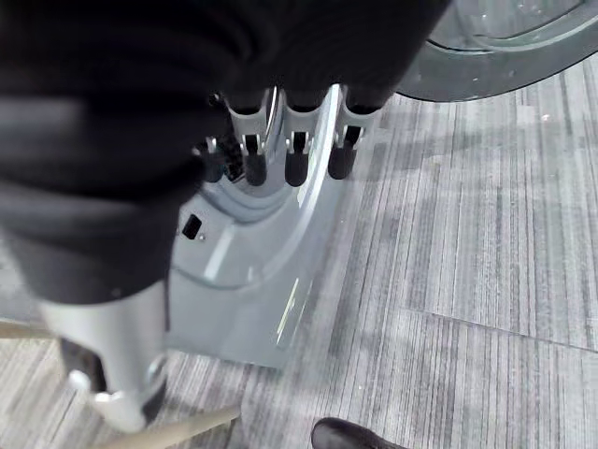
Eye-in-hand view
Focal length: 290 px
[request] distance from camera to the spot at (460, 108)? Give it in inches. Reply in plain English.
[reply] The spot at (460, 108) appears at a camera distance of 31.2 inches.
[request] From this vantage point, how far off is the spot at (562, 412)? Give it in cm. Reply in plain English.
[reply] The depth of the spot at (562, 412) is 49.6 centimetres.
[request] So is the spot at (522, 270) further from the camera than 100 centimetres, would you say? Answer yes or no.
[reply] No
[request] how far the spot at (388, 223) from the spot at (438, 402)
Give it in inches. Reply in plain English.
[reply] The distance separating the spot at (388, 223) and the spot at (438, 402) is roughly 14.6 inches.
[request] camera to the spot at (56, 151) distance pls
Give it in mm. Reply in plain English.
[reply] The depth of the spot at (56, 151) is 47 millimetres.
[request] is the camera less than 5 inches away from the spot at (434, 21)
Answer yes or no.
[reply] Yes
